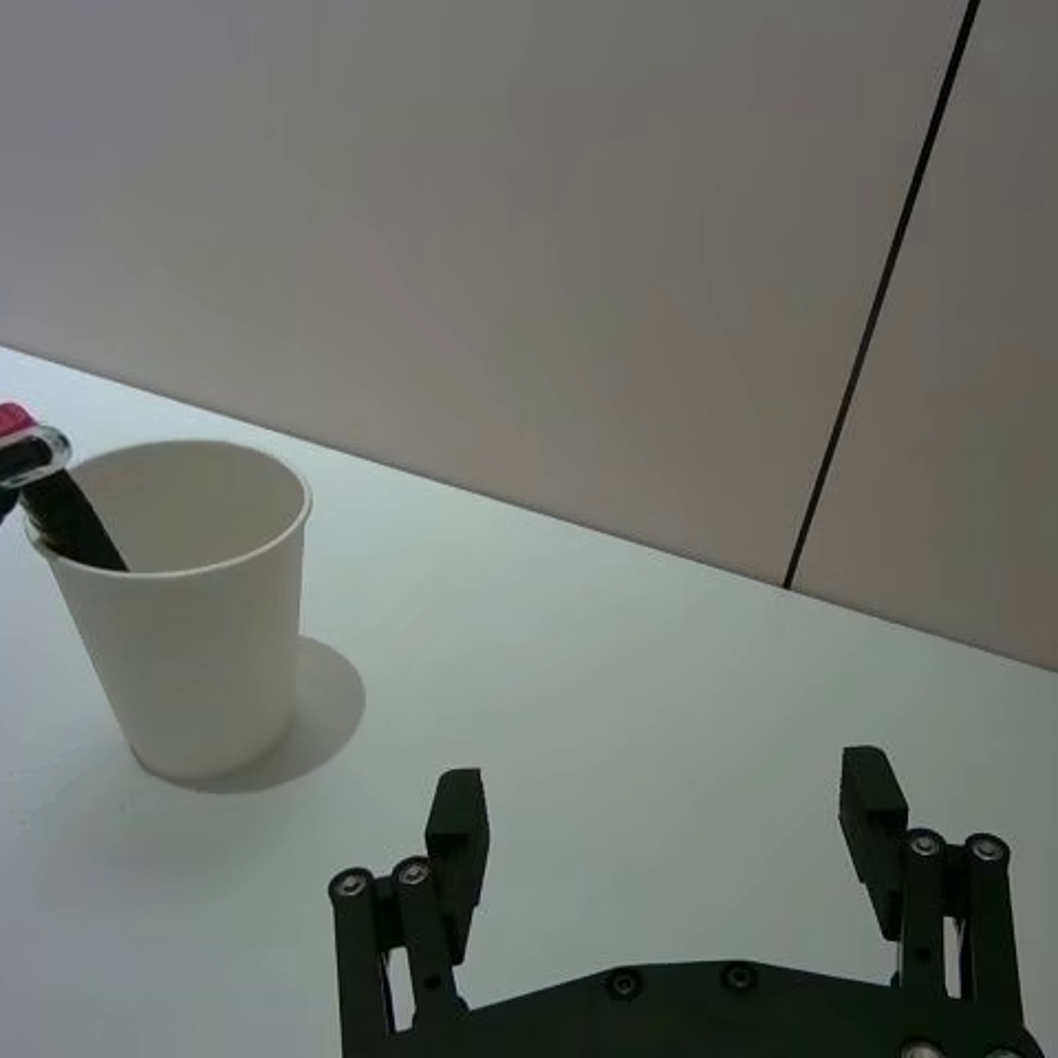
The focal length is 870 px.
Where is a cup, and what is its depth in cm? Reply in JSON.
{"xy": [190, 633], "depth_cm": 28.8}
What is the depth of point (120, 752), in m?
0.351
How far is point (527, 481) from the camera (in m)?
0.527
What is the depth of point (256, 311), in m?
0.521
